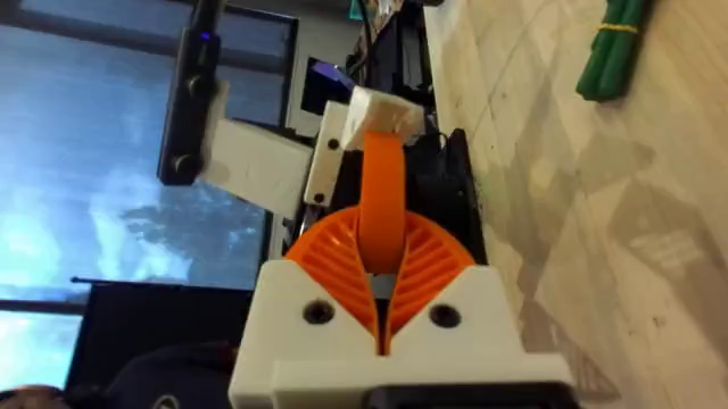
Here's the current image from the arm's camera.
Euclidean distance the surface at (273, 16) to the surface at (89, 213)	1.40 m.
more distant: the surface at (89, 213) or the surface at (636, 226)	The surface at (89, 213).
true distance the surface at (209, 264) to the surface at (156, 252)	0.23 m.
